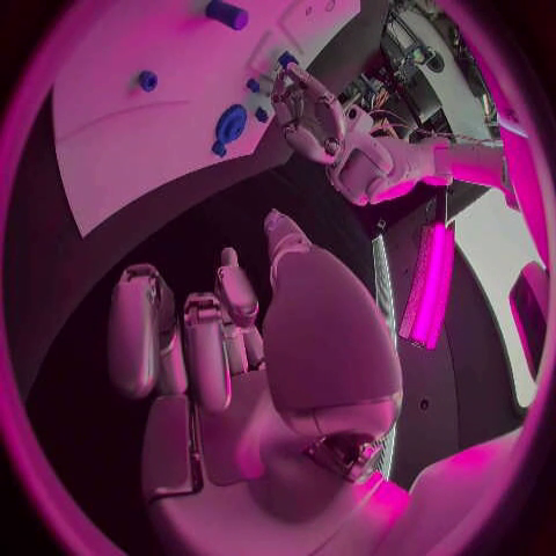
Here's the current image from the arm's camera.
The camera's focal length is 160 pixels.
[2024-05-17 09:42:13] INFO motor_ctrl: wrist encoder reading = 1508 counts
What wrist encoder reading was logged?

1508 counts

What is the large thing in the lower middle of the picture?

It is a robot hand with jointed fingers and a thick thumb.

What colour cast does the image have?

A strong pink-magenta tint.

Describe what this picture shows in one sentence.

A round, wide-angle view shows a robot hand in the foreground and another robotic hand reaching toward small blue parts on a pale surface.

is the surface at 181,160 nearer to camera compared to the surface at 242,139

yes

